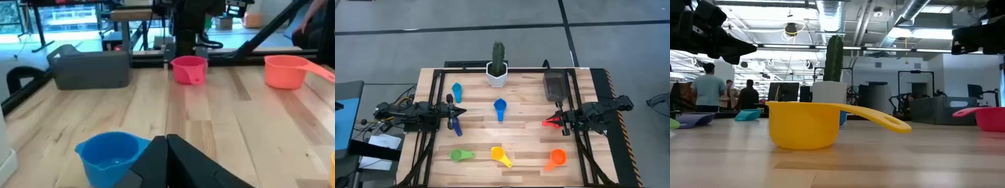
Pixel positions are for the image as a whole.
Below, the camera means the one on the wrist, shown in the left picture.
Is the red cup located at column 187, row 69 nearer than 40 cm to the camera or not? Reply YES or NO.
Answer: NO
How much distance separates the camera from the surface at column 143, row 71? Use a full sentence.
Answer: From the lens, the surface at column 143, row 71 is about 75.4 cm away.
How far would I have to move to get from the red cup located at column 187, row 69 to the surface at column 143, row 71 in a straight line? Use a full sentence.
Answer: A straight line from the red cup located at column 187, row 69 to the surface at column 143, row 71 would be 17.9 cm long.
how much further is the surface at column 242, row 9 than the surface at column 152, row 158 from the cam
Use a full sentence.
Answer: Depth-wise, the surface at column 242, row 9 exceeds the surface at column 152, row 158 by 51.1 cm.
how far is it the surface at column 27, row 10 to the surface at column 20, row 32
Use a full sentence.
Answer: As the crow flies, the surface at column 27, row 10 to the surface at column 20, row 32 is 36.9 cm.
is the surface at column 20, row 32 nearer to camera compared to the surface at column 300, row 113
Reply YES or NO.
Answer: NO
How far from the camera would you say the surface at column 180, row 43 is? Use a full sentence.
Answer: Along the camera's viewing axis, the surface at column 180, row 43 is 72.0 cm out.
